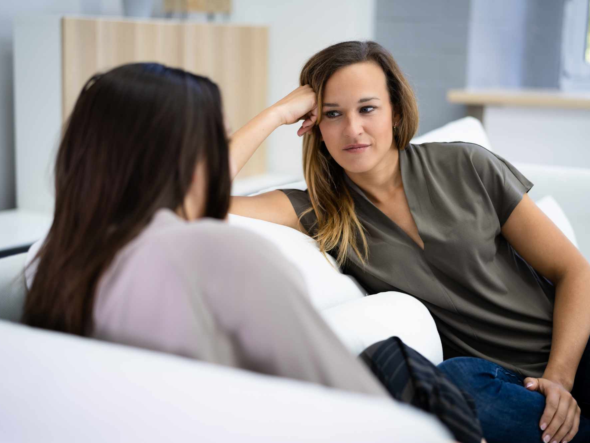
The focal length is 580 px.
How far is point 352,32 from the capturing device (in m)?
3.26

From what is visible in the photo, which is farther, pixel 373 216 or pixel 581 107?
pixel 581 107

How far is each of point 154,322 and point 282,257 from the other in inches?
5.8

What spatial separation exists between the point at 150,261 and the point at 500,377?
2.62 ft

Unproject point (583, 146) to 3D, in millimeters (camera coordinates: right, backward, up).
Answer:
(1369, -2714, 357)

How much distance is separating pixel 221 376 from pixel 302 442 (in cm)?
10

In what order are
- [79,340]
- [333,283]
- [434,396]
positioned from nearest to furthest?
[79,340] → [434,396] → [333,283]

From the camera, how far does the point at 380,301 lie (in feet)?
3.66

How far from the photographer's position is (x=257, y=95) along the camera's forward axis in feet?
11.1

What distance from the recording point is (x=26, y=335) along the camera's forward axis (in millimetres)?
635

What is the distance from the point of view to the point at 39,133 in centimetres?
240

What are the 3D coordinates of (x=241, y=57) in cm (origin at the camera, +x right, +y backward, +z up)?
(-30, -322, 91)

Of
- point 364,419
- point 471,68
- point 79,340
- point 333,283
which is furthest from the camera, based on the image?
point 471,68

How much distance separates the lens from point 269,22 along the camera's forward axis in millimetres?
3470

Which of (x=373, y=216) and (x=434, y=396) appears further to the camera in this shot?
(x=373, y=216)

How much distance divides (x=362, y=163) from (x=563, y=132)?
6.10ft

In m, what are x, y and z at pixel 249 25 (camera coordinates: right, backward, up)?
(-0.25, -3.25, 1.10)

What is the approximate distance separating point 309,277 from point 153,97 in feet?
1.96

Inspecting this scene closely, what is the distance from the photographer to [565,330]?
1.21 m

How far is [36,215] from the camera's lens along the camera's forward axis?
2.45 meters

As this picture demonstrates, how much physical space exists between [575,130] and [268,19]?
184 centimetres

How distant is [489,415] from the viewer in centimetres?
101
